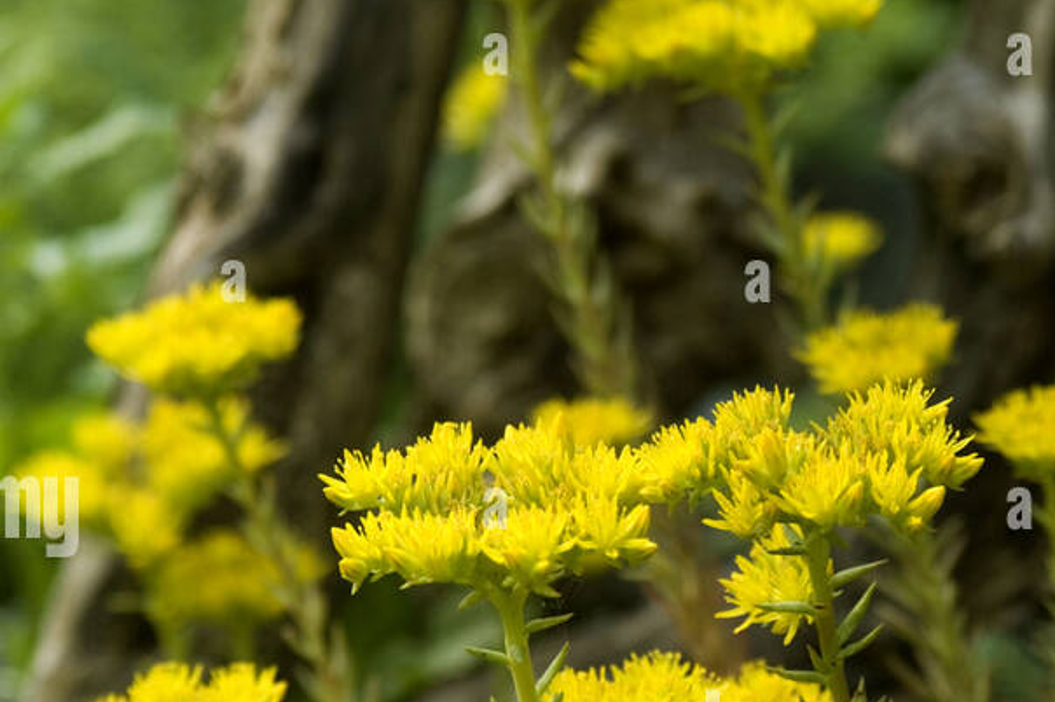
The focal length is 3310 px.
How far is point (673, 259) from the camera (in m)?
0.847
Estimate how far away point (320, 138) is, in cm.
79.5
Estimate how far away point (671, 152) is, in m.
0.837
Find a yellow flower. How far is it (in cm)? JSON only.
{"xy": [491, 509], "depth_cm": 47.9}
